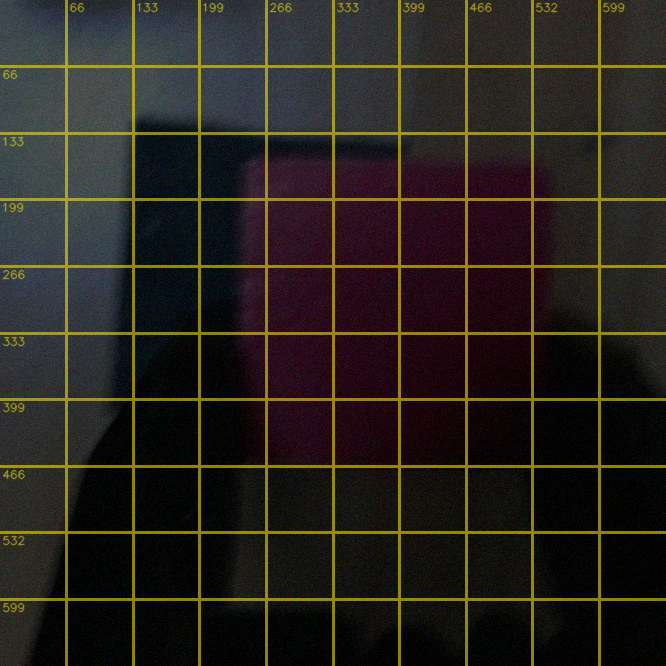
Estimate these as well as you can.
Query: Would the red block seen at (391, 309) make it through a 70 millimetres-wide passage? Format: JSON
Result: {"answer": true}
